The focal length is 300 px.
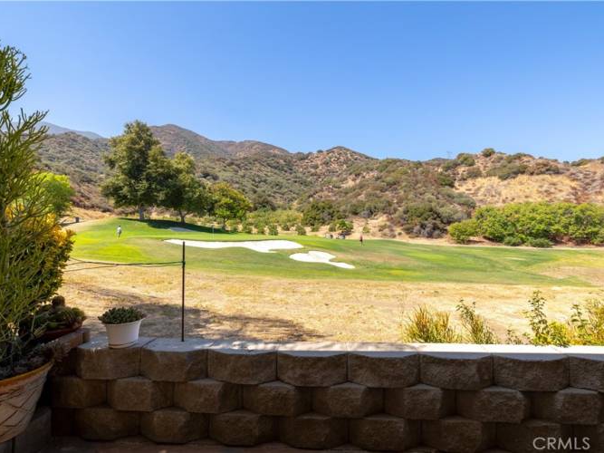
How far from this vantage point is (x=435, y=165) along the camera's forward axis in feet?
185

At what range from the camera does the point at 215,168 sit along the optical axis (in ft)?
206

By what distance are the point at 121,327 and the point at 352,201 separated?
44.1 m

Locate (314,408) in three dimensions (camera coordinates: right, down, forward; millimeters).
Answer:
(117, 1591, 2667)

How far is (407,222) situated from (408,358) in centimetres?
3493

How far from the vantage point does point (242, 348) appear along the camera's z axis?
2.78m

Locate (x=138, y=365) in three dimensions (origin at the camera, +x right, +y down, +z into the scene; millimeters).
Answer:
(-1459, 1244, 2800)

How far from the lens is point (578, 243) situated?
28.2 m

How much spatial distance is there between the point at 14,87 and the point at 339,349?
12.1 feet

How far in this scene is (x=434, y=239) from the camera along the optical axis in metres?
31.9

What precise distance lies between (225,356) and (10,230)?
82.8 inches

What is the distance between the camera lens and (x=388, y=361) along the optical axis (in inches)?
99.7

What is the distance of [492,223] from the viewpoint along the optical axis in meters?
29.9

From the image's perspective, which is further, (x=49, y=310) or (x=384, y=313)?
(x=384, y=313)

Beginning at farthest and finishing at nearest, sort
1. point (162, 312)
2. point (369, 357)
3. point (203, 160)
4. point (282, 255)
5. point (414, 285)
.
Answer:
point (203, 160), point (282, 255), point (414, 285), point (162, 312), point (369, 357)

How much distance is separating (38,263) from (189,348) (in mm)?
1478

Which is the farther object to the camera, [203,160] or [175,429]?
[203,160]

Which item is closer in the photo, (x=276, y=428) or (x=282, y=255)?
(x=276, y=428)

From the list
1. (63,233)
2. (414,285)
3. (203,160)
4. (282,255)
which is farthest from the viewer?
(203,160)

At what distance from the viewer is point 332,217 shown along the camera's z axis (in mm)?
40034

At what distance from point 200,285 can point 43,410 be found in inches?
237

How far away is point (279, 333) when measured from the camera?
529 cm

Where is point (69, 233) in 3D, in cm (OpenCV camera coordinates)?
(-297, 9, 405)
